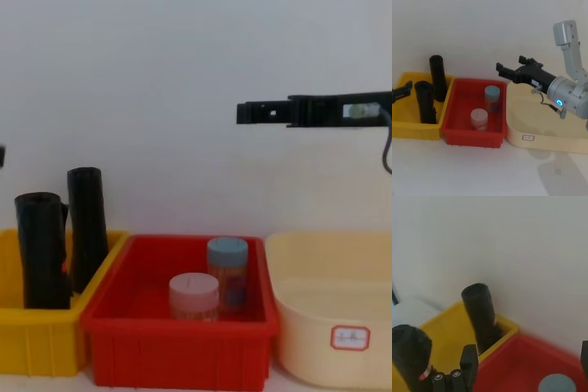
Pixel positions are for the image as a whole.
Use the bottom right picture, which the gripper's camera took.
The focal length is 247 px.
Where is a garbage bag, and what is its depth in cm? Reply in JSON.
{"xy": [411, 357], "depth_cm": 33.4}
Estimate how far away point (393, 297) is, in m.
0.897
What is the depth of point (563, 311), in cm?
38.0
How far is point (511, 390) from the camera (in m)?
0.431
